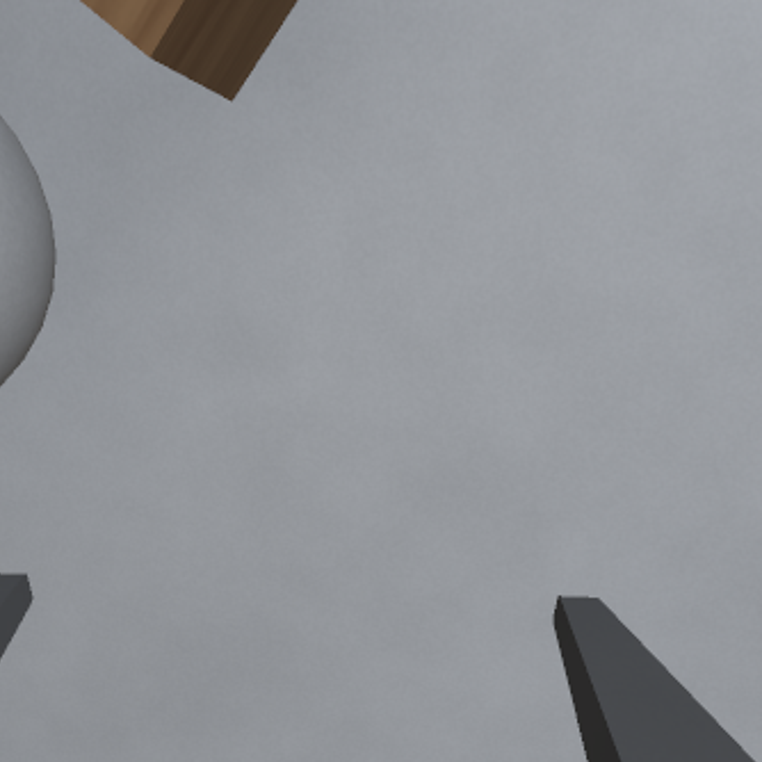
Question: How far do I shift left or right to line up with the point at (742, 596)? [inches] Return JSON. Count right as positive.
Answer: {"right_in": 3}

Question: How far from the camera would you say the point at (742, 596) is? [inches] Return JSON.
Answer: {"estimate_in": 5}

